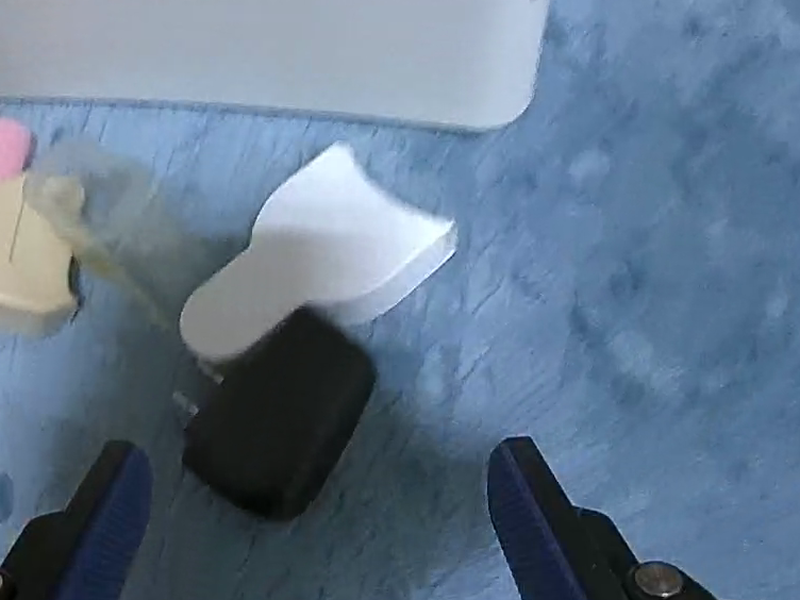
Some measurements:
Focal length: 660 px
is the black charger at (281, 429) over 0.054 m wide
Reply YES or NO.
NO
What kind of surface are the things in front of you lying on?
A mottled blue surface
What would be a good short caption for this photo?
Gripper above scattered small objects
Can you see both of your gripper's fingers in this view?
Yes, both fingers are visible near the bottom of the view.
